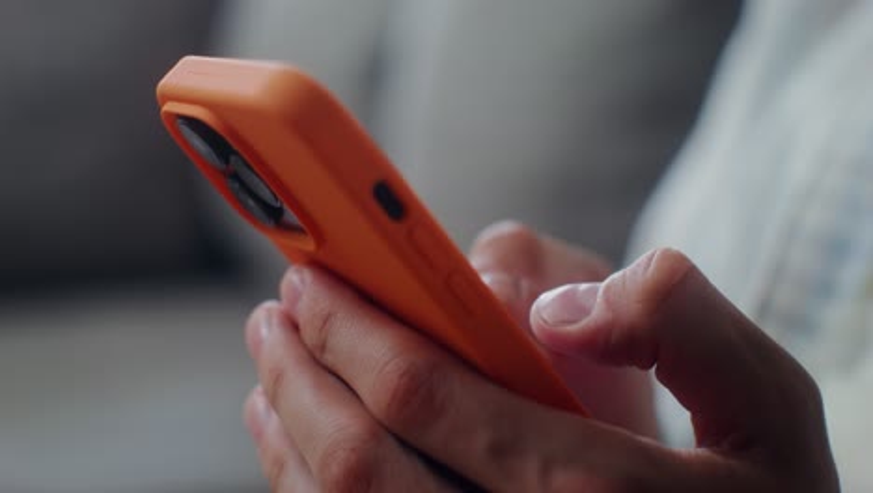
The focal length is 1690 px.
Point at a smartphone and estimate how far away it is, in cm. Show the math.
Location: (344, 210)
Endpoints: (180, 64), (582, 411)
Apparent span = √((582 - 180)² + (411 - 64)²) = 531 px
Real span ≈ 11.6 cm
Depth = focal length · real span / apparent span = 1690 · 11.6 / 531 = 36.9 cm
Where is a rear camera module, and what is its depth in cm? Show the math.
Location: (237, 176)
Endpoints: (180, 116), (299, 232)
Apparent span = √((299 - 180)² + (232 - 116)²) = 166 px
Real span ≈ 3.9 cm
Depth = focal length · real span / apparent span = 1690 · 3.9 / 166 = 39.7 cm
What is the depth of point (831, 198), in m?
0.53
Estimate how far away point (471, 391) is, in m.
0.39
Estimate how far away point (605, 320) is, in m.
0.40
